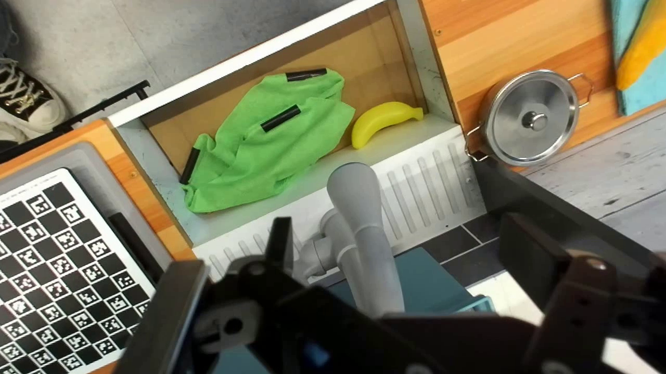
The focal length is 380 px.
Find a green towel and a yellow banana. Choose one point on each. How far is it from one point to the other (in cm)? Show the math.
Green towel: at (253, 160), depth ≈ 47.4 cm
Yellow banana: at (392, 112), depth ≈ 47.1 cm
Difference in the image plane ≈ 18.2 cm
Depth difference = 47.4 − 47.1 = 0.3 cm
Distance = √(difference in the image plane² + depth difference²) = √(18.2² + 0.3²) = 18.2 cm
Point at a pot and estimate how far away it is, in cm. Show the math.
Location: (530, 107)
Opposite edges: (524, 166), (534, 71)
Size in pixels = √((534 − 524)² + (166 − 71)²) = 96 px
Physical size ≈ 9.6 cm
Distance from the camera = focal length × physical size / size in pixels = 380 × 9.6 / 96 = 38.0 cm
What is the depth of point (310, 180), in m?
0.457
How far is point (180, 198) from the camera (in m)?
0.461
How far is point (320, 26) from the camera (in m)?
0.375
